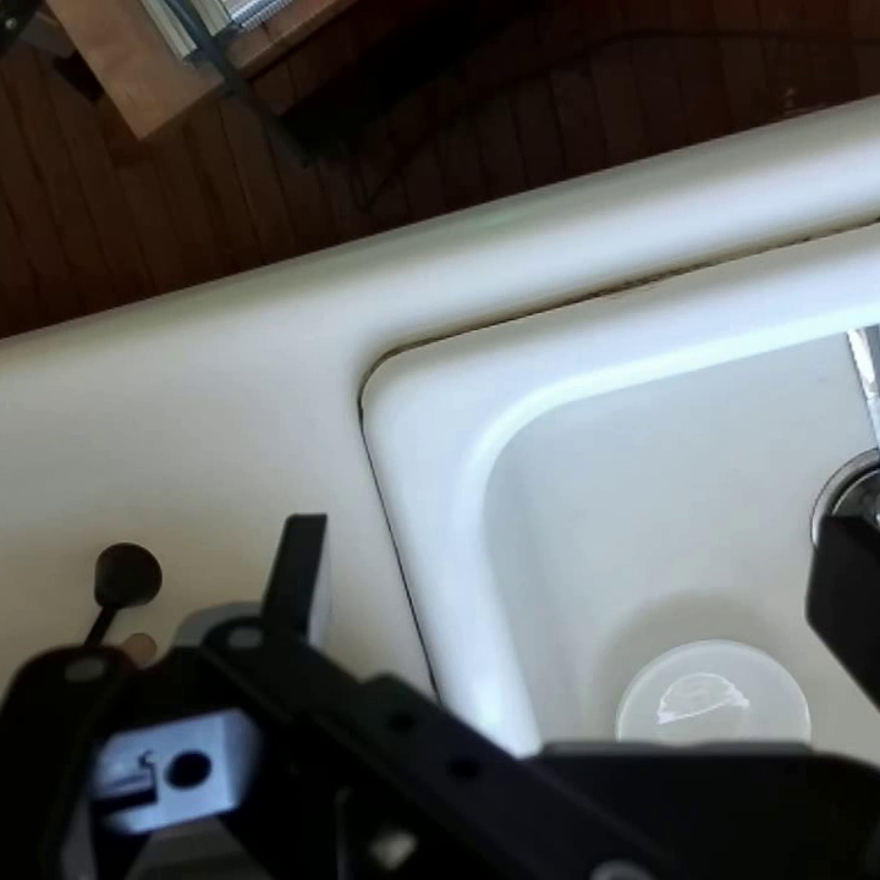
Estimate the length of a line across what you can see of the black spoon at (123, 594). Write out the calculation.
Real size ~ 3.1 cm
Opposite edges: (93, 591), (155, 598)
Size in the image = sqrt((155 - 93)**2 + (598 - 591)**2) = 62 px
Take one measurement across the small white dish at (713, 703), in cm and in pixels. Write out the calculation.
Real size ~ 12.8 cm
Opposite edges: (625, 694), (801, 690)
Size in the image = sqrt((801 - 625)**2 + (694 - 690)**2) = 176 px
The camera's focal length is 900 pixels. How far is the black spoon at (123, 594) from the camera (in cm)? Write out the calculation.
Distance from the camera = focal length * real size / size in the image = 900 * 3.1 / 62 = 45.0 cm
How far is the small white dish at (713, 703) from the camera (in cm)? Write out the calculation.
Distance from the camera = focal length * real size / size in the image = 900 * 12.8 / 176 = 65.5 cm
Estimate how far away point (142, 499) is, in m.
0.457
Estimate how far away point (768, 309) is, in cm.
39.2
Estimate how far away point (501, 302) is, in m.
0.417
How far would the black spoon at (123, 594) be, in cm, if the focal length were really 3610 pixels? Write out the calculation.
Distance from the camera = focal length * real size / size in the image = 3610 * 3.1 / 62 = 180.5 cm
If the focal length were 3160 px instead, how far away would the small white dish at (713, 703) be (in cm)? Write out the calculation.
Distance from the camera = focal length * real size / size in the image = 3160 * 12.8 / 176 = 229.8 cm
